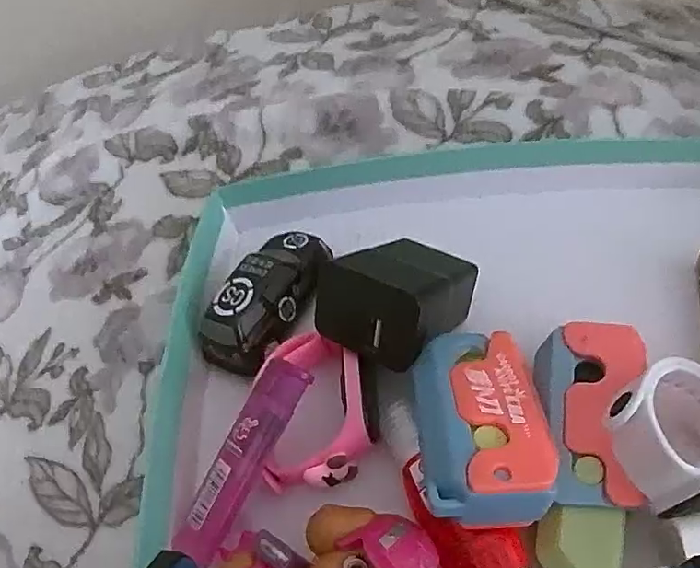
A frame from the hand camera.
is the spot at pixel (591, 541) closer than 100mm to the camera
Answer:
No
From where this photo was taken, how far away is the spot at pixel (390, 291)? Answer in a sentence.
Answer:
The spot at pixel (390, 291) has a depth from the camera of 187mm.
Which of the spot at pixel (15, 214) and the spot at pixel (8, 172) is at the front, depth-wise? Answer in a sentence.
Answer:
In the depth comparison of the spot at pixel (15, 214) and the spot at pixel (8, 172), the closer one is the spot at pixel (15, 214).
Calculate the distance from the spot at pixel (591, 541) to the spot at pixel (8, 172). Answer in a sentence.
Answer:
The spot at pixel (8, 172) lies at a distance from the spot at pixel (591, 541) of about 520mm.
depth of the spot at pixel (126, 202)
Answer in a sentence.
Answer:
The spot at pixel (126, 202) appears at a camera distance of 348mm.
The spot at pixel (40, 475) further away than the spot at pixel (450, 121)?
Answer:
No
